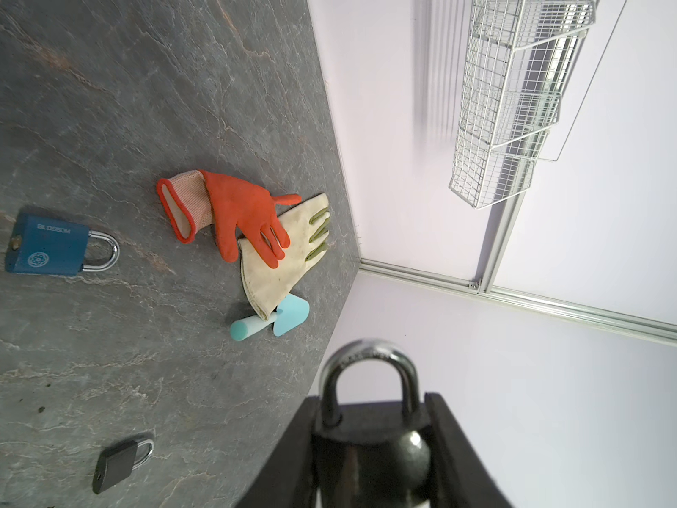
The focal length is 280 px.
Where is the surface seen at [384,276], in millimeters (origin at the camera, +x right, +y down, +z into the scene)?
(158, 69, 932)

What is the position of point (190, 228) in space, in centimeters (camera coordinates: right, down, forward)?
(-15.3, -2.5, 31.8)

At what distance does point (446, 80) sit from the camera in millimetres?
485

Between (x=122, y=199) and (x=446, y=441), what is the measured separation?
308 millimetres

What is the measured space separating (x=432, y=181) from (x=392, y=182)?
96 millimetres

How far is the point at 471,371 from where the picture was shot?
0.716 meters

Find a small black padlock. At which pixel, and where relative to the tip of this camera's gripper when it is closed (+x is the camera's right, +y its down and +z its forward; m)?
[118, 464], offset (-0.219, 0.140, 0.208)

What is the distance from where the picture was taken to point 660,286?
22.97 inches

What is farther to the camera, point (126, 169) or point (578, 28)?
point (578, 28)

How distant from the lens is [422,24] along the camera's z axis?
0.440 metres

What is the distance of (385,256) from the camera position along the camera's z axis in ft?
3.008

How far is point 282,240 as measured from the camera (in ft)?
1.461

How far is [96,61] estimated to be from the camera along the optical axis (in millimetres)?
238

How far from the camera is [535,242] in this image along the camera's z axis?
2.079 ft

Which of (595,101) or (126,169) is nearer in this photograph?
(126,169)

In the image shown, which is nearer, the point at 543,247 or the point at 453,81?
the point at 453,81

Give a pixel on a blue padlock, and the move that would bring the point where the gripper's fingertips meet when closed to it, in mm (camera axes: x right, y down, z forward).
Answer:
[50, 246], offset (-210, -55, 129)

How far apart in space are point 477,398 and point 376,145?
24.37 inches

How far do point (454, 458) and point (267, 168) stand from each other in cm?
42.4
